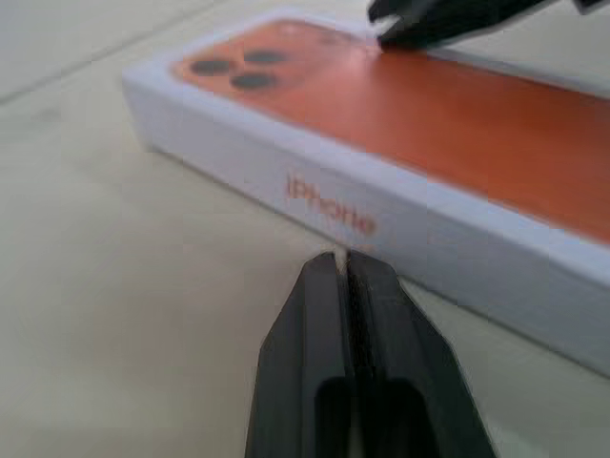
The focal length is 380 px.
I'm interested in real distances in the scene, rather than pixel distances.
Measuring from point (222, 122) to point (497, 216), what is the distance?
7.8cm

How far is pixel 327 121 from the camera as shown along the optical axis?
0.357 ft

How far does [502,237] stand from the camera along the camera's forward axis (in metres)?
0.079

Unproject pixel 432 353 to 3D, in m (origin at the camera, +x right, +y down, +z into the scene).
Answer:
(0.021, 0.021, 0.063)

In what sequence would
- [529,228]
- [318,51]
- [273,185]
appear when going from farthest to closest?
[318,51] > [273,185] > [529,228]

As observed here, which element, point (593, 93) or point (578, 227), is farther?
point (593, 93)

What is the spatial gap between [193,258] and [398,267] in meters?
0.060

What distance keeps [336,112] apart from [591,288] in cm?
7.8

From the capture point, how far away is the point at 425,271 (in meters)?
0.096

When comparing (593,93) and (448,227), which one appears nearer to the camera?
(448,227)

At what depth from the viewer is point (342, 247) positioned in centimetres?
11.1

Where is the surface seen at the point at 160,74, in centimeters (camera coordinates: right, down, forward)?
(-5.0, -5.4, 12.9)

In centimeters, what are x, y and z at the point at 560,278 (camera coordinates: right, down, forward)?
(5.3, 1.0, 7.7)

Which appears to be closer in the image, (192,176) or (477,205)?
(477,205)

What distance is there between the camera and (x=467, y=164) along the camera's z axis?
95mm

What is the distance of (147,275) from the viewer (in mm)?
108

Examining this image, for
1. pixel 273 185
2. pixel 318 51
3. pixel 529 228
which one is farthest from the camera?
pixel 318 51

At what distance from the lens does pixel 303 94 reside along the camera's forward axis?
121 mm

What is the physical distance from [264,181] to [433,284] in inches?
2.23

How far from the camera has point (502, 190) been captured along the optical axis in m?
0.089

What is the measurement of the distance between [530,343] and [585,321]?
0.054 feet

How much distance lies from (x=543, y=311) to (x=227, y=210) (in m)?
0.094

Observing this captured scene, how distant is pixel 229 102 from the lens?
116 mm
